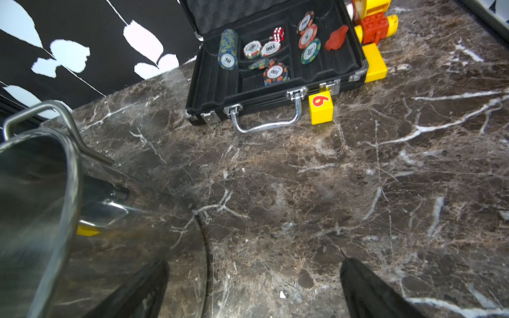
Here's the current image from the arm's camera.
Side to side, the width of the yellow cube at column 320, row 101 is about 0.03 m.
